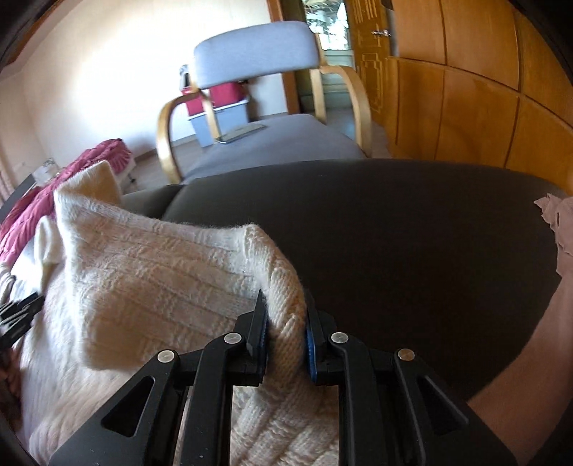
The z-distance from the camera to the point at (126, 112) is 174.4cm.
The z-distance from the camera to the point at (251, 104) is 195.5cm.
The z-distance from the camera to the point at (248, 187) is 26.9cm.
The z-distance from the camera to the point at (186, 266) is 13.5cm.
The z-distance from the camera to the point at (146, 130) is 196.9cm.
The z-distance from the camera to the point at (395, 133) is 107.5cm.
